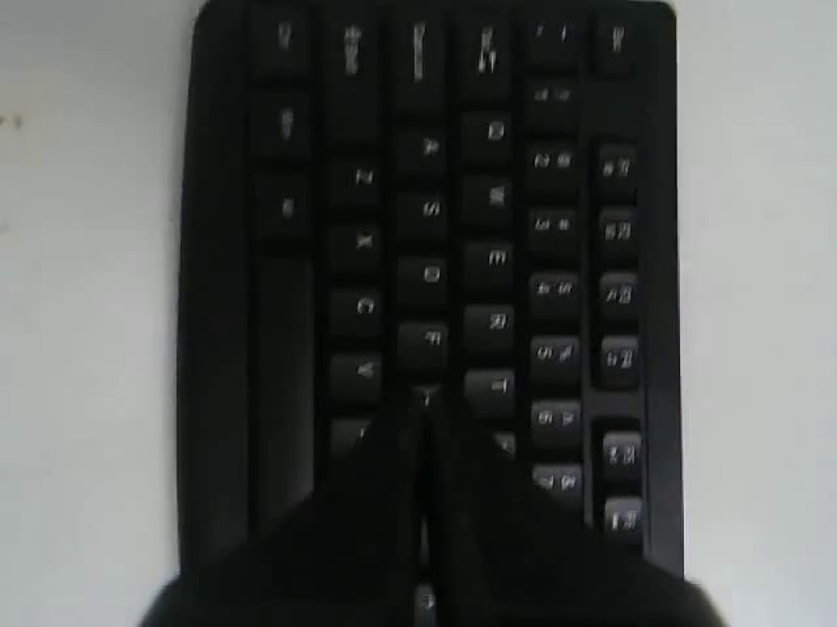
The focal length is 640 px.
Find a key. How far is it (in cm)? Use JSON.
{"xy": [280, 114], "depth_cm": 18.1}
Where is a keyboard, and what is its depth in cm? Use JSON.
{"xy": [432, 183], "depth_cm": 18.4}
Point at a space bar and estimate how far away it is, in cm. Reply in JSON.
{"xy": [283, 434], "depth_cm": 18.0}
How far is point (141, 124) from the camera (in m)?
0.194
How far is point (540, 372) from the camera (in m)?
0.185
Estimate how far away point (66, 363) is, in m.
0.192
